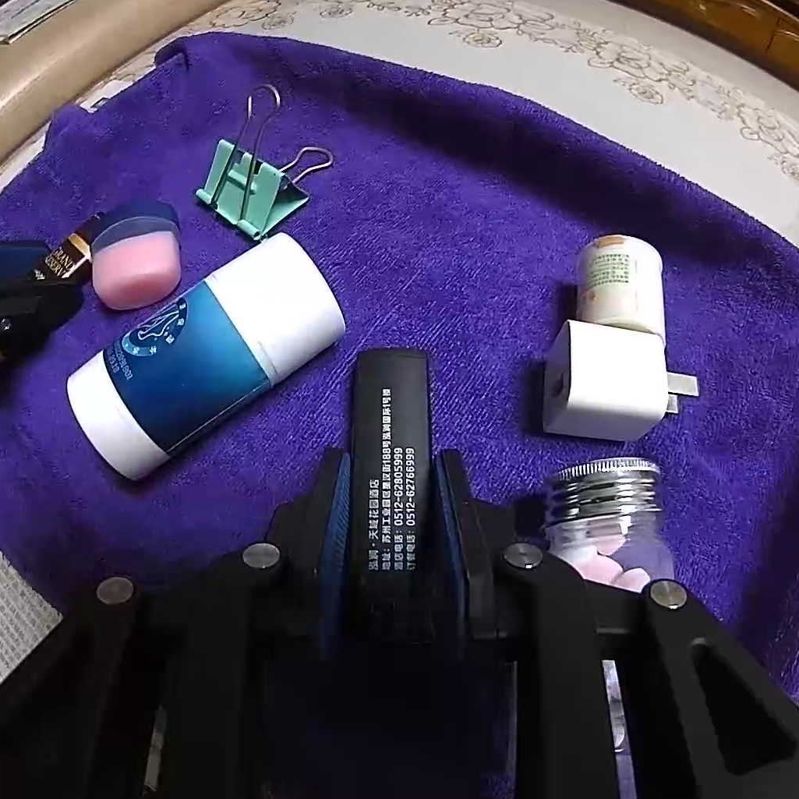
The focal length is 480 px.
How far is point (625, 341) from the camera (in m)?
0.115
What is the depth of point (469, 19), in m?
0.284
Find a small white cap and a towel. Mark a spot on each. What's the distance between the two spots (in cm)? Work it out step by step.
Small white cap: at (274, 295), depth: about 11.8 cm
Towel: at (448, 221), depth: about 17.2 cm
Gap across the image: about 6.0 cm
Depth gap = 17.2 - 11.8 = 5.4 cm
Distance = sqrt(gap across the image^2 + depth gap^2) = sqrt(6.0^2 + 5.4^2) = 8.1 cm
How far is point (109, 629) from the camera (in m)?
0.052
